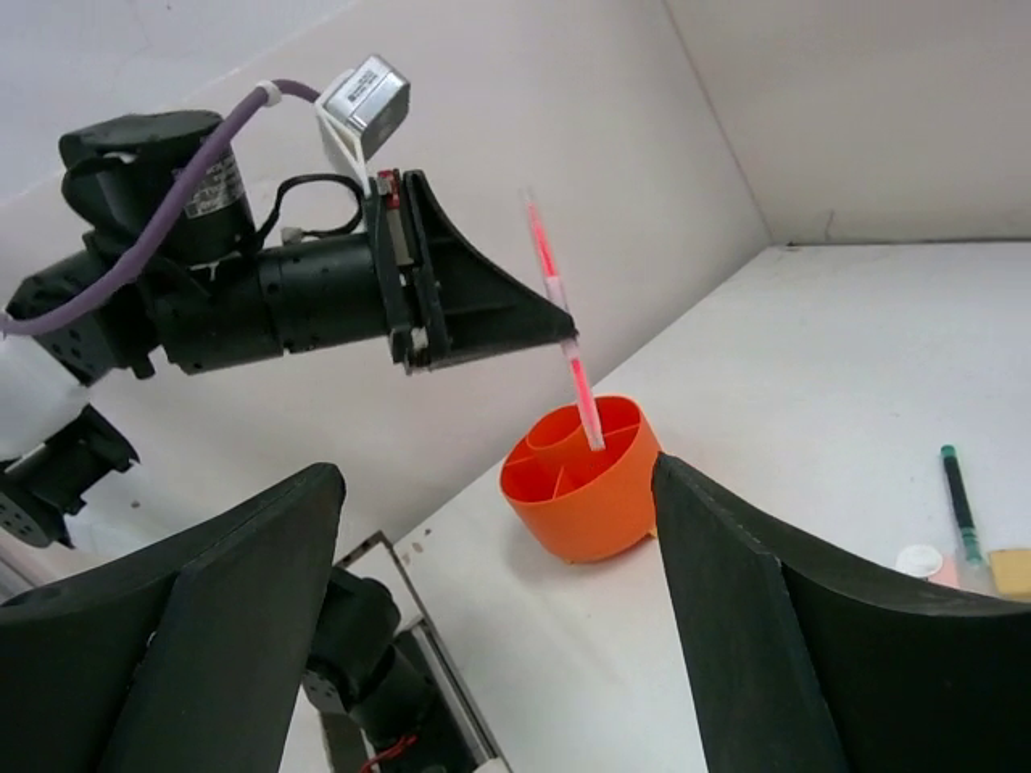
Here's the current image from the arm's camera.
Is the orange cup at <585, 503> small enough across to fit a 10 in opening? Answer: Yep
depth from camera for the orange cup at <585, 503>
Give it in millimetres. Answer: 521
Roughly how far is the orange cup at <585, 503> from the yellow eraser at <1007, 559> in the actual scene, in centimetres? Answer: 27.9
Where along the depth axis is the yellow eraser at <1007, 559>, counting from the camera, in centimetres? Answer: 37.6
